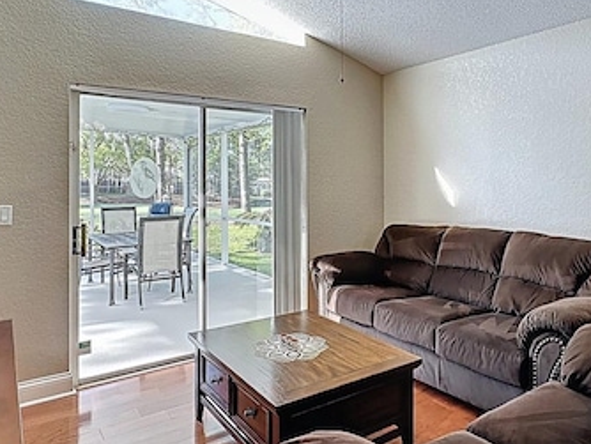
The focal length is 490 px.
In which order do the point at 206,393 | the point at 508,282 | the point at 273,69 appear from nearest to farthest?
the point at 206,393, the point at 508,282, the point at 273,69

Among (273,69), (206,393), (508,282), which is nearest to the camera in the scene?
(206,393)

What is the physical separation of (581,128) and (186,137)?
2.98m

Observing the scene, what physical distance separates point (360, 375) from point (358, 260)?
2.13 metres

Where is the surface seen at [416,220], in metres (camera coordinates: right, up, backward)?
(1.19, 0.03, -4.64)

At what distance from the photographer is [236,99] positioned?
13.2 ft

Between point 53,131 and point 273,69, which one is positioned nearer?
point 53,131

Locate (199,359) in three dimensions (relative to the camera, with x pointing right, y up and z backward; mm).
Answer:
(-520, -758, -2912)

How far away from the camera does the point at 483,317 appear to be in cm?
322

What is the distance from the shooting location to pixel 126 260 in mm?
4146

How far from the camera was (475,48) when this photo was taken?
3.87 meters

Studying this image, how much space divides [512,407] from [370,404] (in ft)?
2.23

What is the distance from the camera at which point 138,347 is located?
4.00 metres

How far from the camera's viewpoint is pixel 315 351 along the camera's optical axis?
8.52 feet

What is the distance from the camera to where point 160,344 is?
161 inches

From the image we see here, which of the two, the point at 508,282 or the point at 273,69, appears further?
the point at 273,69

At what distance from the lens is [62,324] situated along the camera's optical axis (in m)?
3.48

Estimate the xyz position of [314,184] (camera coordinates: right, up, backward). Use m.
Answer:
(0.19, 0.36, -4.49)

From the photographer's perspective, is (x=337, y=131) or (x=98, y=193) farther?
(x=337, y=131)

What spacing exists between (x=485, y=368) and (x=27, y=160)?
3083 millimetres

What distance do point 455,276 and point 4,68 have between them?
3444 millimetres

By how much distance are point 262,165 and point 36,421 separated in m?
2.42

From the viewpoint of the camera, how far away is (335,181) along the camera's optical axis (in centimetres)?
463
